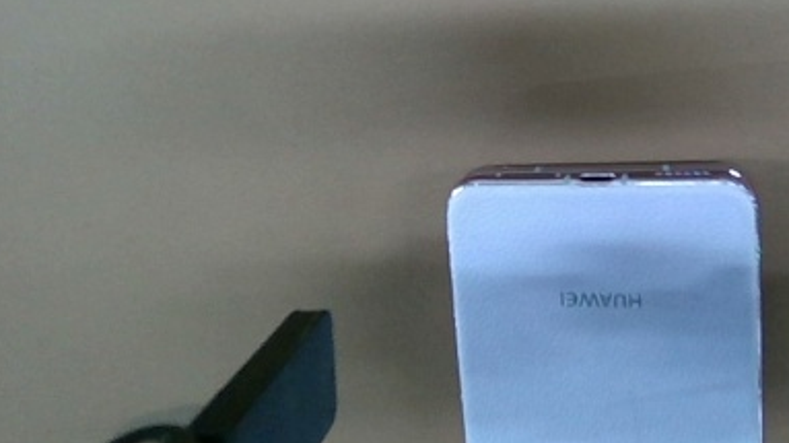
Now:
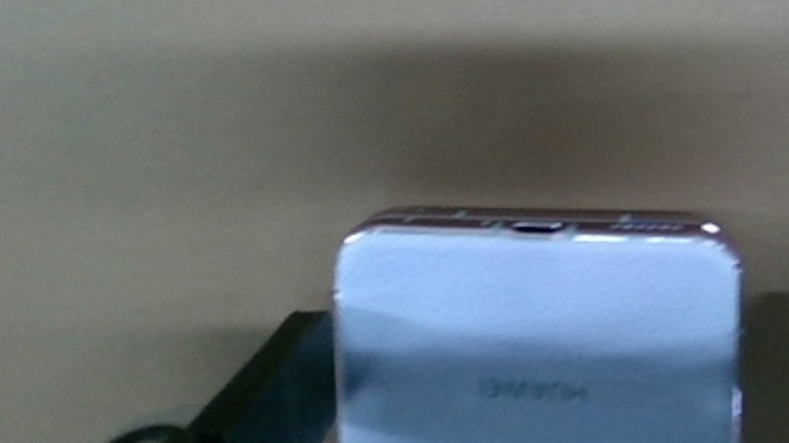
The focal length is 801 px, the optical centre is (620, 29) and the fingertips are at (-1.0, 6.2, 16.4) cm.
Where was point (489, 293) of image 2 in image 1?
[564, 227]
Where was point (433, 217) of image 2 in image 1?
[518, 172]
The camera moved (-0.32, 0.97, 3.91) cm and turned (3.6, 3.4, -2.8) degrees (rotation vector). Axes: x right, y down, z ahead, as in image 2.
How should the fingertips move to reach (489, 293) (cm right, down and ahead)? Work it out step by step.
Same point in image 1: (564, 227)
Lens distortion: small
Without the rotation = (564, 227) rotated by (-3.6, -3.4, 2.8) degrees = (503, 279)
Shift in x = 503 − 489 = 14 px
Pixels from centre = 503 − 620 = -117 px
Depth = (focal length × move right − pixels from centre × move ahead) / shift = (801 × (-0.32) − (-117) × 3.91) / 14 = (-256.32 − (-457.47)) / 14 = 201.15 / 14 = 14.4 cm
Right of the camera = (x − centre x) × depth / focal length = (489 − 620) × 14.4 / 801 = -2.4 cm
Down from the camera = (y − centre y) × depth / focal length = (293 − 29) × 14.4 / 801 = 4.7 cm
From the fingertips = (right, down, depth) − fingertips = (-2.4, 4.7, 14.4) − (-1.0, 6.2, 16.4) = (-1.4, -1.5, -2.0) cm
Between the fingers? maybe
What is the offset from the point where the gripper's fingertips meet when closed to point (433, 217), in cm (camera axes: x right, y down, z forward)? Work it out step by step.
Same point in image 1: (518, 172)
Lens distortion: small
Without the rotation = (518, 172) rotated by (-3.6, -3.4, 2.8) degrees = (459, 220)
Shift in x = 459 − 433 = 26 px
Pixels from centre = 459 − 620 = -161 px
Depth = (focal length × move right − pixels from centre × move ahead) / shift = (801 × (-0.32) − (-161) × 3.91) / 26 = (-256.32 − (-629.51)) / 26 = 373.19 / 26 = 14.4 cm
Right of the camera = (x − centre x) × depth / focal length = (433 − 620) × 14.4 / 801 = -3.4 cm
Down from the camera = (y − centre y) × depth / focal length = (217 − 29) × 14.4 / 801 = 3.4 cm
From the fingertips = (right, down, depth) − fingertips = (-3.4, 3.4, 14.4) − (-1.0, 6.2, 16.4) = (-2.4, -2.8, -2.0) cm
Between the fingers? no
